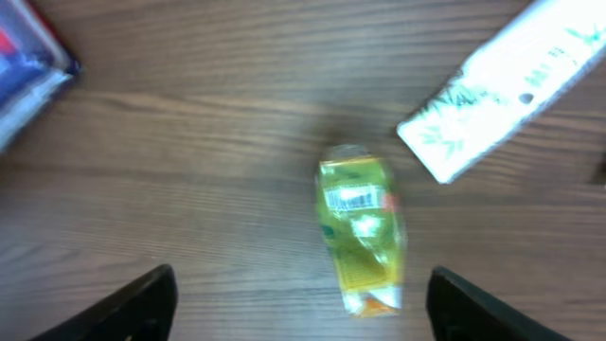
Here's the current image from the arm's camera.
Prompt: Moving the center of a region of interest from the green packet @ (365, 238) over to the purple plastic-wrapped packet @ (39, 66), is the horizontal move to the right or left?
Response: left

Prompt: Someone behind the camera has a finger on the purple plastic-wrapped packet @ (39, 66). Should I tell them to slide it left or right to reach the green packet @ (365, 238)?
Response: right

